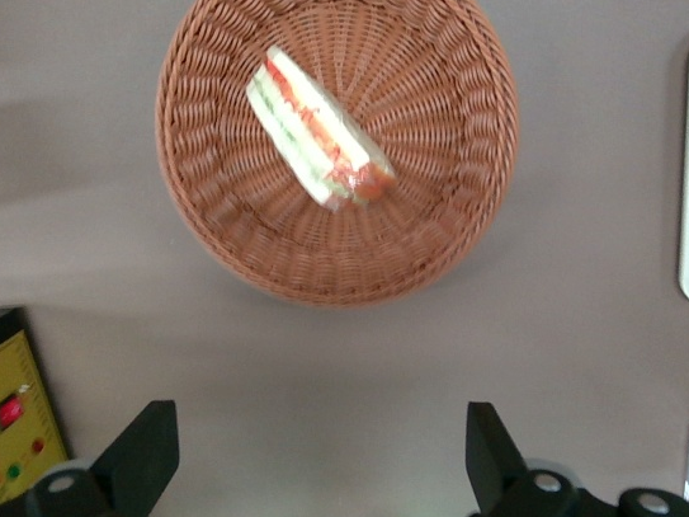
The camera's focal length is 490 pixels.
How far away does the basket at 459,193 sit from the point where this was shot? Roughly is fine. Tell me briefly.
About 431 mm from the camera.
Measure how far pixel 683,323 and pixel 65,341 are from each other. Roughly is fine. Tell me briefly.
645 mm or so.
depth from camera for pixel 95,74
Roughly is fine. Tell me briefly.
It's roughly 442 mm from the lens.
At what distance from the camera does the sandwich appear? Roughly is fine. Tell me briefly.
Its depth is about 344 mm.
